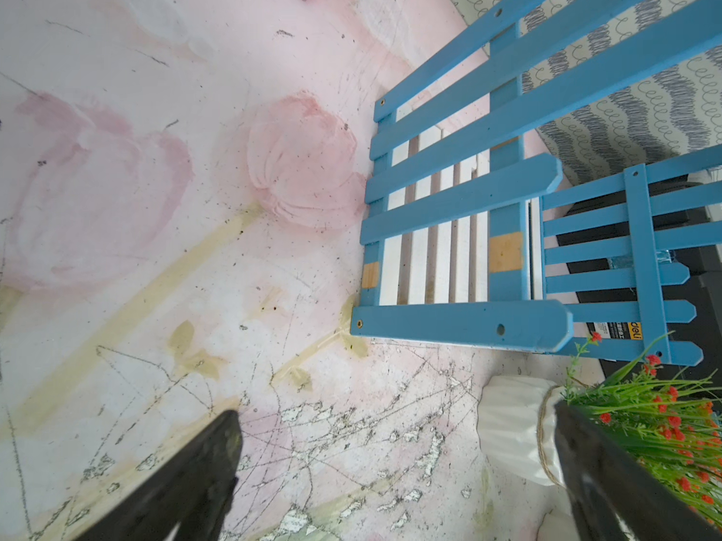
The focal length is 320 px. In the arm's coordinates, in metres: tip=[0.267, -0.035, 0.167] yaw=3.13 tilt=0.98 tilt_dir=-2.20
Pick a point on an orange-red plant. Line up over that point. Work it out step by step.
Orange-red plant: pixel (668, 429)
Spot straight below the gripper: (242, 382)
Offset right in the picture ≈ 0.275 m
Offset up in the picture ≈ -0.040 m
Picture right, in the arm's axes = (cos(yaw), sin(yaw)) = (cos(3.13), sin(3.13)) = (-1.000, 0.012)
Picture up, in the arm's axes = (-sin(yaw), cos(yaw)) = (-0.012, -1.000)
Move = offset right * picture right + offset up * picture up = 0.275 * (-1.000, 0.012) + (-0.040) * (-0.012, -1.000) = (-0.275, 0.043) m
Goal = tip + move = (0.267, -0.035) + (-0.275, 0.043) = (-0.008, 0.008) m
Distance to move = sqrt((-0.275)^2 + 0.043^2) = 0.278 m
Lined up before the move (within 0.02 m)? 0.278 >= 0.02, so no
